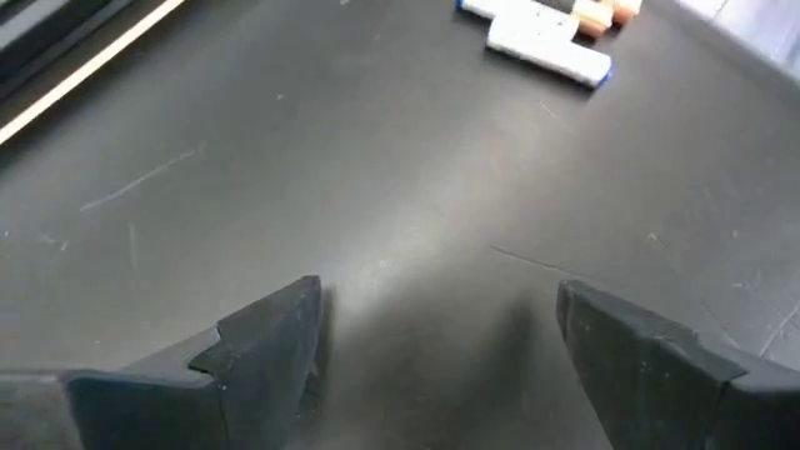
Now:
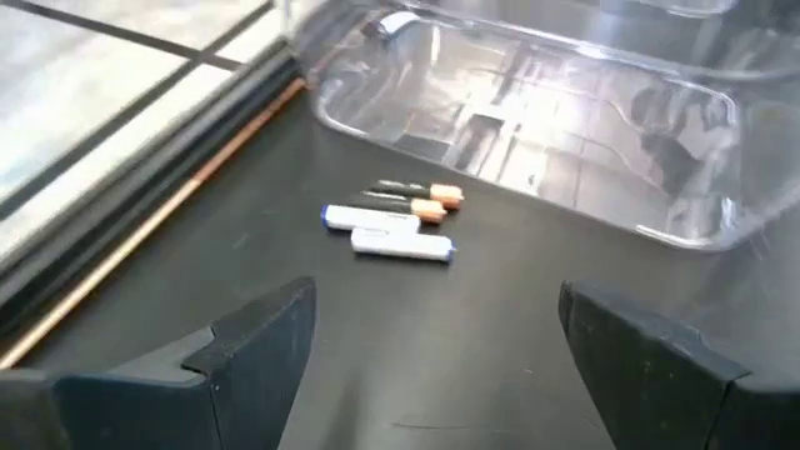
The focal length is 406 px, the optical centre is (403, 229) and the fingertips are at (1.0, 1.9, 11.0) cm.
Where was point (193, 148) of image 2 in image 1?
out of view
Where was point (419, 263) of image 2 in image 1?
[559, 82]
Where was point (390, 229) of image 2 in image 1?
[539, 30]
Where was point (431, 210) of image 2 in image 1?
[596, 17]
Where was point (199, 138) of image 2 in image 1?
out of view
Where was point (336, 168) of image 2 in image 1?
out of view
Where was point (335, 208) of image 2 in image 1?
out of view
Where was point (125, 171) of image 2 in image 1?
out of view
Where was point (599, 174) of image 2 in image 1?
out of view
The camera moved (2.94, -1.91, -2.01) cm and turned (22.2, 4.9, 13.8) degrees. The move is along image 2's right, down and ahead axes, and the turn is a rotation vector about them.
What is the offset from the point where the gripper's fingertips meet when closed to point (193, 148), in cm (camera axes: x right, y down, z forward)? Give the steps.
Match in image 1: out of view, so can't triangulate
Depth by eye ≈ 21.0 cm
Right of the camera ≈ -11.0 cm
Down from the camera ≈ -4.3 cm
Offset = (right, down, depth) - fingertips = (-11.0, -4.3, 21.0) - (1.0, 1.9, 11.0) = (-12.0, -6.2, 10.0) cm
Between the fingers? no
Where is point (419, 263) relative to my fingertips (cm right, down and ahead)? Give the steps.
Match in image 1: (559, 82)
Lens distortion: small
Corrected for the turn = (559, 82) rotated by (-22.2, -4.9, -13.8) degrees = (493, 220)
Disparity in x = 493 - 419 = 74 px
Pixels from centre = 493 - 403 = 90 px
Depth = (focal length * move right - pixels from centre * move ahead) / disparity = (406 * 2.94 - 90 * (-2.01)) / 74 = (1193.64 - (-180.9)) / 74 = 1374.54 / 74 = 18.6 cm
Right of the camera = (x - centre x) * depth / focal length = (419 - 403) * 18.6 / 406 = 0.7 cm
Down from the camera = (y - centre y) * depth / focal length = (263 - 229) * 18.6 / 406 = 1.6 cm
Offset = (right, down, depth) - fingertips = (0.7, 1.6, 18.6) - (1.0, 1.9, 11.0) = (-0.3, -0.3, 7.6) cm
Between the fingers? no
